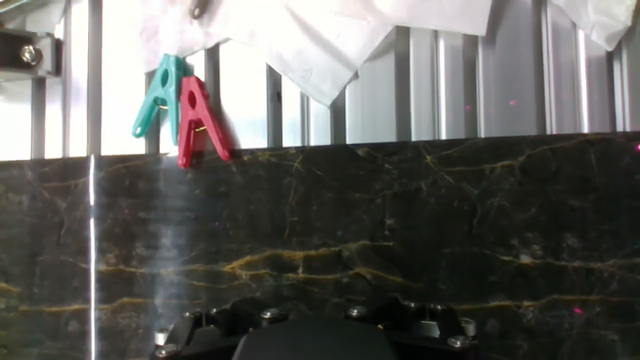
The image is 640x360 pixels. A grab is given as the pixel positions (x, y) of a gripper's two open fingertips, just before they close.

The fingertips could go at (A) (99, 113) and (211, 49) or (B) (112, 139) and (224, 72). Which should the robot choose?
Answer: B

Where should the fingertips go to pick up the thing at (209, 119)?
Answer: [[148, 157], [218, 57]]

